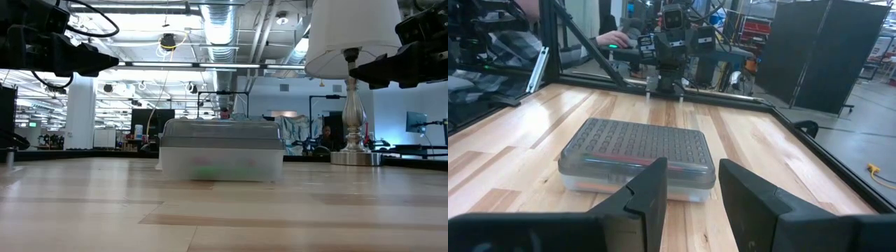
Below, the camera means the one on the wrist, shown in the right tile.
Is the school supplies seen at (613, 162) in excess of 10 cm from the lens?
A) No
B) Yes
-> B
How far does pixel (879, 103) lie from the point of view of this shot?
A) 138.9 cm
B) 260.5 cm
C) 488.5 cm
-> C
How far away from the viewer does pixel (678, 195) sit?
A) 31.5 cm
B) 16.5 cm
-> A
depth of pixel (860, 41)
A) 637.5 cm
B) 343.5 cm
-> B
Would you say pixel (516, 165) is behind pixel (704, 20), depth-wise, from the camera's view?
A) Yes
B) No
-> B
Of the two, pixel (691, 48) and pixel (809, 134), which is closest to the camera?
A) pixel (691, 48)
B) pixel (809, 134)
-> A
What is the direct line distance between the school supplies seen at (613, 162) and pixel (809, 134)?
A) 119.1 cm
B) 58.3 cm
C) 83.3 cm
-> B
